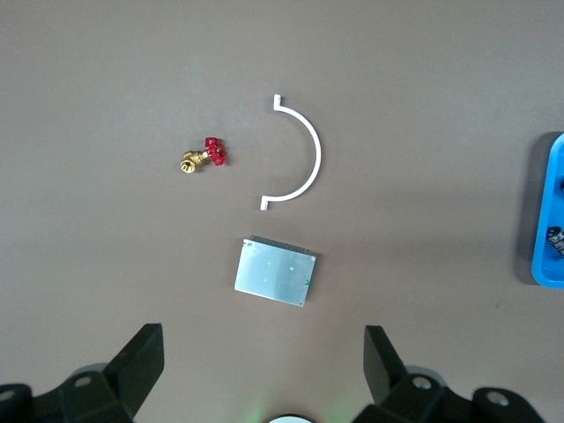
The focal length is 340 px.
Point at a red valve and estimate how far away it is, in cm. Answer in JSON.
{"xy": [214, 147], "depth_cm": 57.7}
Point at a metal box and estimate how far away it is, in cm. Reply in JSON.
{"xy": [275, 270], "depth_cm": 61.0}
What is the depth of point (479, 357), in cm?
63.8
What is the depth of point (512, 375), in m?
0.637
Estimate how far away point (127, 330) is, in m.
0.698
